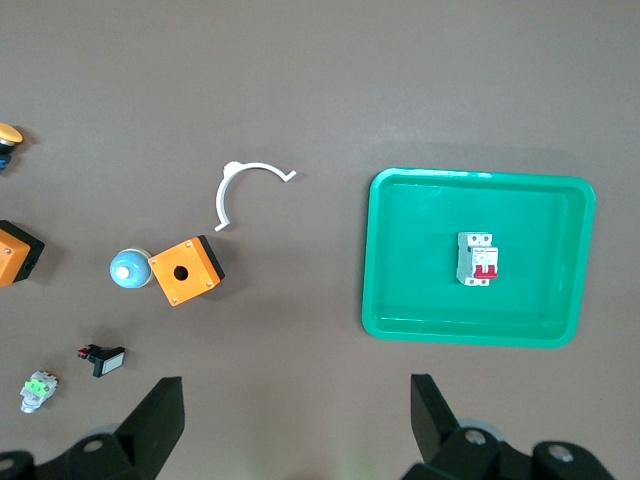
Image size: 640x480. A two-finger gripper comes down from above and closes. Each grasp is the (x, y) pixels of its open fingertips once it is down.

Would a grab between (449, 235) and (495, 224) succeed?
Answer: No

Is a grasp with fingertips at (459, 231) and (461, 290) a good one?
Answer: No

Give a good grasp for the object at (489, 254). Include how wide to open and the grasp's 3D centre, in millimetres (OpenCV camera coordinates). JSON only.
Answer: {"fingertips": [[451, 256], [504, 258]], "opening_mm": 78, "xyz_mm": [226, 23, 563]}

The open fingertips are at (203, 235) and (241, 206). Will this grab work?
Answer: No

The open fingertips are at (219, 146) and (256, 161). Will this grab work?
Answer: No

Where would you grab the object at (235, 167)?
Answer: [[225, 159], [241, 181]]

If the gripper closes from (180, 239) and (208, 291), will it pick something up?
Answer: Yes

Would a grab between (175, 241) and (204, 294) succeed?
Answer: Yes

